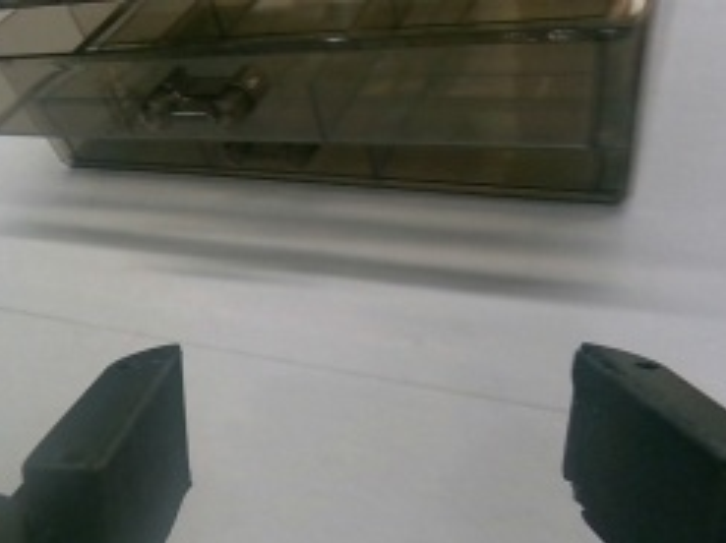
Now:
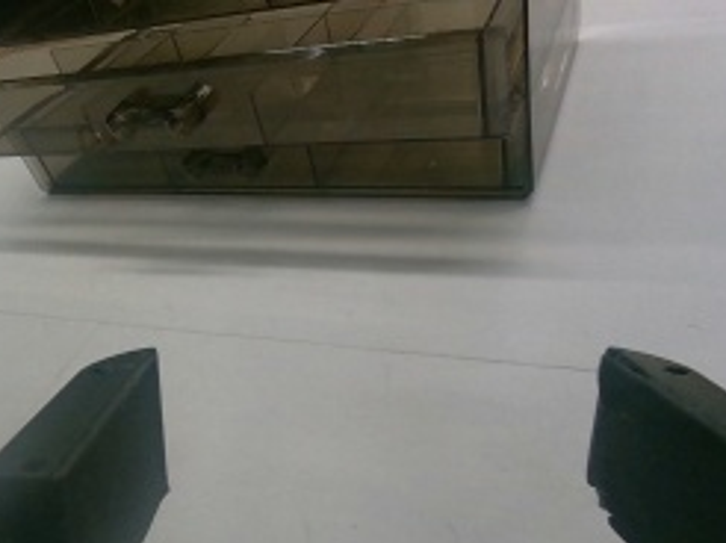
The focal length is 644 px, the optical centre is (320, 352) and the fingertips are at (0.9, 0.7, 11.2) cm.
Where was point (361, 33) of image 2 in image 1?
[438, 12]
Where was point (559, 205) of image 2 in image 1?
[658, 213]
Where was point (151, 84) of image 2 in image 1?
[191, 64]
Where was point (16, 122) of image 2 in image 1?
[34, 90]
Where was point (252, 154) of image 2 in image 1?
[305, 145]
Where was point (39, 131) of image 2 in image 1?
[61, 101]
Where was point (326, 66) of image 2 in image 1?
[399, 55]
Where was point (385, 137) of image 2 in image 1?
[463, 138]
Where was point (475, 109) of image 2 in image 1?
[578, 114]
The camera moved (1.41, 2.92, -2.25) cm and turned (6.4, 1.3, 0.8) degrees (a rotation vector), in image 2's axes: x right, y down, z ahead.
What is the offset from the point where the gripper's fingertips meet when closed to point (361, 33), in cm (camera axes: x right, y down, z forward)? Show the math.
Same point in image 1: (438, 12)
Lens distortion: small
Without the rotation = (438, 12) rotated by (-6.4, -1.3, -0.8) degrees = (413, 99)
Shift in y = 99 - 33 = 66 px
Pixels from centre = 99 - 352 = -253 px
Depth = (focal length * move down - pixels from centre * move ahead) / shift = (644 * 2.92 - (-253) * (-2.25)) / 66 = (1880.48 - 569.25) / 66 = 1311.23 / 66 = 19.9 cm
Right of the camera = (x - centre x) * depth / focal length = (361 - 320) * 19.9 / 644 = 1.3 cm
Down from the camera = (y - centre y) * depth / focal length = (33 - 352) * 19.9 / 644 = -9.9 cm
From the fingertips = (right, down, depth) - fingertips = (1.3, -9.9, 19.9) - (0.9, 0.7, 11.2) = (0.4, -10.6, 8.7) cm
Between the fingers? no
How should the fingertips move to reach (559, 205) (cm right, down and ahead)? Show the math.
Same point in image 1: (658, 213)
Lens distortion: small
Without the rotation = (658, 213) rotated by (-6.4, -1.3, -0.8) degrees = (632, 284)
Shift in y = 284 - 205 = 79 px
Pixels from centre = 284 - 352 = -68 px
Depth = (focal length * move down - pixels from centre * move ahead) / shift = (644 * 2.92 - (-68) * (-2.25)) / 79 = (1880.48 - 153) / 79 = 1727.48 / 79 = 21.9 cm
Right of the camera = (x - centre x) * depth / focal length = (559 - 320) * 21.9 / 644 = 8.1 cm
Down from the camera = (y - centre y) * depth / focal length = (205 - 352) * 21.9 / 644 = -5.0 cm
From the fingertips = (right, down, depth) - fingertips = (8.1, -5.0, 21.9) - (0.9, 0.7, 11.2) = (7.2, -5.7, 10.7) cm
Between the fingers? no
